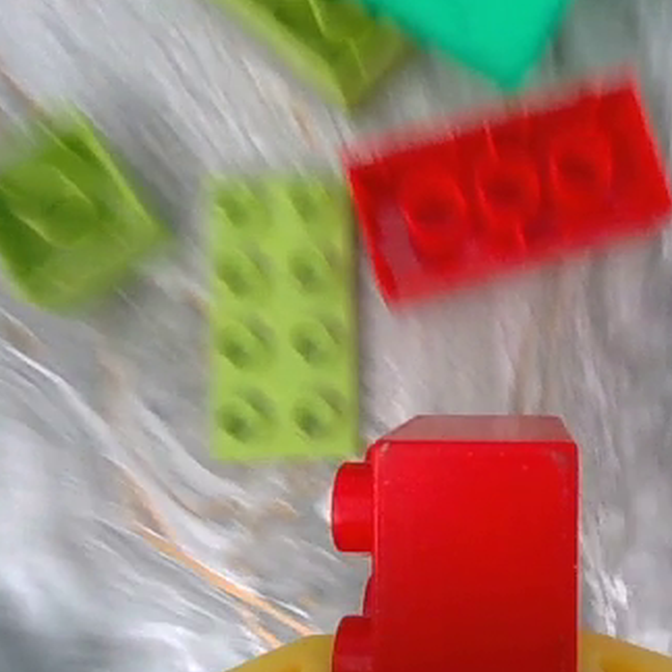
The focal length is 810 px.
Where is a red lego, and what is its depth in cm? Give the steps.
Position in the image: (521, 187)
Edges: (364, 232), (657, 146)
Size in pixels = sqrt((657 - 364)^2 + (232 - 146)^2) = 305 px
Physical size ≈ 6.3 cm
Depth = focal length * physical size / size in pixels = 810 * 6.3 / 305 = 16.7 cm
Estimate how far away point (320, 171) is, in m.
0.19
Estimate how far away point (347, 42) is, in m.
0.18
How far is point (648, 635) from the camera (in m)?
0.18
